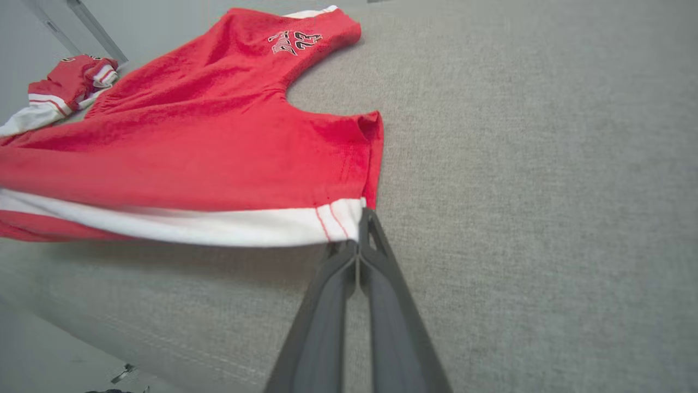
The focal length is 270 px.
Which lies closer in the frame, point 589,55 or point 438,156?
point 438,156

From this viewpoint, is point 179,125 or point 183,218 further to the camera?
point 179,125

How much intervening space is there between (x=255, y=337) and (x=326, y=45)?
0.823 ft

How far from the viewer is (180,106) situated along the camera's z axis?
0.747 ft

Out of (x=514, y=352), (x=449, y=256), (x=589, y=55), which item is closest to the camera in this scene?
(x=514, y=352)

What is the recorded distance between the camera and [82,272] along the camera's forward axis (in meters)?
0.202

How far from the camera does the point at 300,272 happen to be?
0.495ft

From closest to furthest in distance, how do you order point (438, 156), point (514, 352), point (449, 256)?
point (514, 352) → point (449, 256) → point (438, 156)

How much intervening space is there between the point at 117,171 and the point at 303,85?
0.516ft

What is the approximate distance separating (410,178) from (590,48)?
0.177 meters

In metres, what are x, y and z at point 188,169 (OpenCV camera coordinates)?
(-0.111, -0.018, 0.186)

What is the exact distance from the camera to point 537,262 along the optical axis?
0.123m

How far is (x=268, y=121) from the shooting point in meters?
0.210

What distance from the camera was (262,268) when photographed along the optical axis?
159mm

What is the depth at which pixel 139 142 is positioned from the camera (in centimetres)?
22.1

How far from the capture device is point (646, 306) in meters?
0.103

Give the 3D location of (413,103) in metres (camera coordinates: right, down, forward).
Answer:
(0.048, -0.067, 0.197)

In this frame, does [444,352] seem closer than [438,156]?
Yes

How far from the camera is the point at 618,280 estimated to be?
11.1 cm

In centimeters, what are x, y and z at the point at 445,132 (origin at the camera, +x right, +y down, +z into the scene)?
(6.3, -4.1, 17.5)

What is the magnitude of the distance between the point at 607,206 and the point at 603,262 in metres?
0.030

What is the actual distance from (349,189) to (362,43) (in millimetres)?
188

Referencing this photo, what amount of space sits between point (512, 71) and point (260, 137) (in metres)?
0.192
